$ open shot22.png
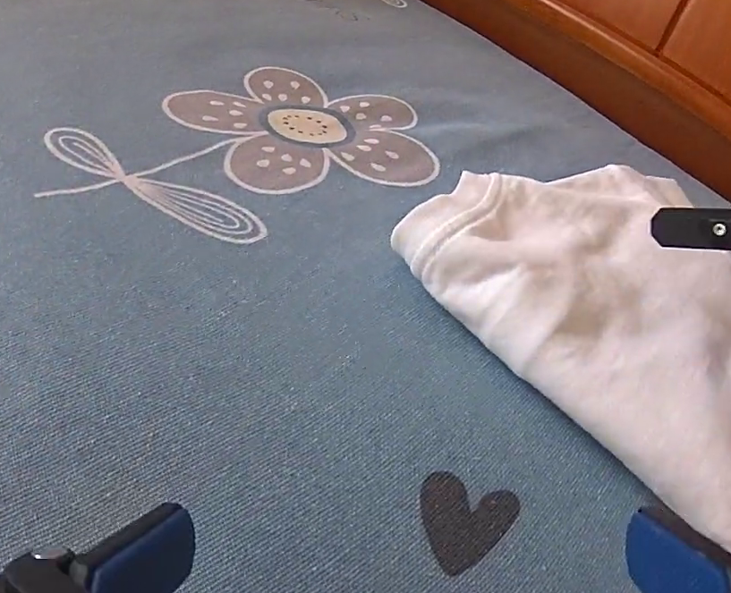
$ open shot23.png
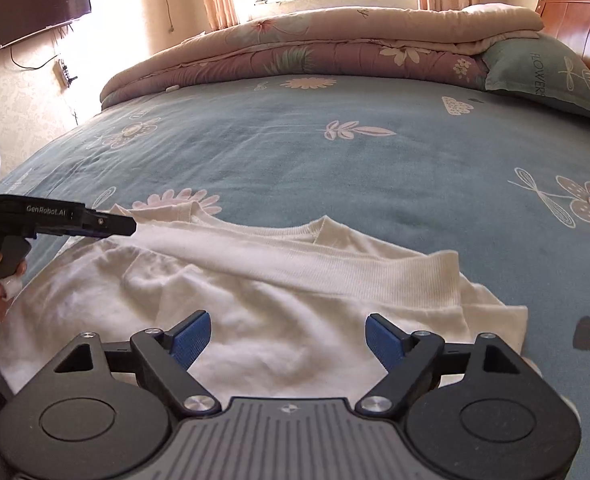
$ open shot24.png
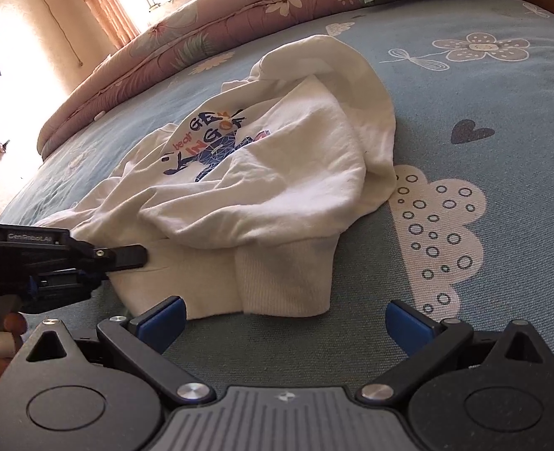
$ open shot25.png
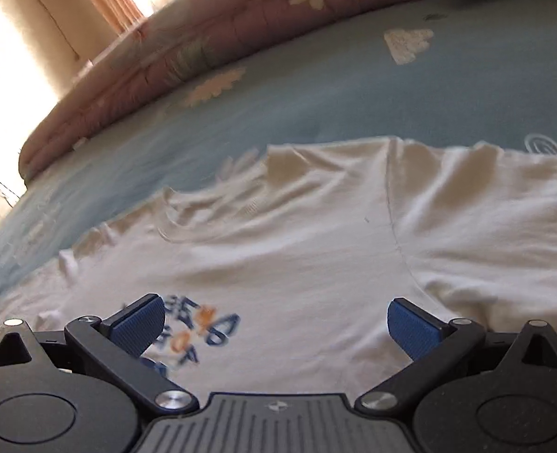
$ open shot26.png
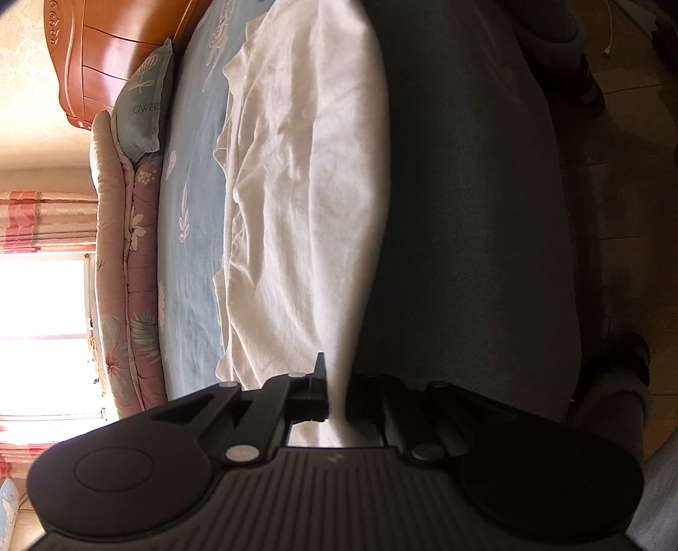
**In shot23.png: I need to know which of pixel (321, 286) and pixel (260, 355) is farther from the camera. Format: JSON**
{"answer": "pixel (321, 286)"}

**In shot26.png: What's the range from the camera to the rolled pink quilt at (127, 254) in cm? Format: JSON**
{"answer_cm": 81.8}

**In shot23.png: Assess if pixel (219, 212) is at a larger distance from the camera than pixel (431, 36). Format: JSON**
{"answer": false}

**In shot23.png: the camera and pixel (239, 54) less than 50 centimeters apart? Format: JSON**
{"answer": false}

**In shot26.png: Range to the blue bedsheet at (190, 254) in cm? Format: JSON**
{"answer_cm": 45.5}

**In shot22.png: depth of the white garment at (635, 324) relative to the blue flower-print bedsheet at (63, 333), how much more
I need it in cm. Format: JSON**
{"answer_cm": 5.5}

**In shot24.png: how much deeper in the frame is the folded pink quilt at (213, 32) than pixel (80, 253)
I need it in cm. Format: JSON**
{"answer_cm": 67.4}

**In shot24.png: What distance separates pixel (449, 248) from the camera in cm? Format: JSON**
{"answer_cm": 17.1}

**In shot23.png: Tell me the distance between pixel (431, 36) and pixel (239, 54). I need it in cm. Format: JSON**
{"answer_cm": 64.2}

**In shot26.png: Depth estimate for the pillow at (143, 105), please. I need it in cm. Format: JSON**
{"answer_cm": 67.7}

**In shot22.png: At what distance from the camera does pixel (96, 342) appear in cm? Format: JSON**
{"answer_cm": 22.2}

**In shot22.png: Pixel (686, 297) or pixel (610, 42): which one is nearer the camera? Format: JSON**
{"answer": "pixel (686, 297)"}

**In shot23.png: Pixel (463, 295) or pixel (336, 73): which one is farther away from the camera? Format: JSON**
{"answer": "pixel (336, 73)"}

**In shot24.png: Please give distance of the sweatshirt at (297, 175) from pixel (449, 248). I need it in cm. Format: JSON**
{"answer_cm": 12.2}

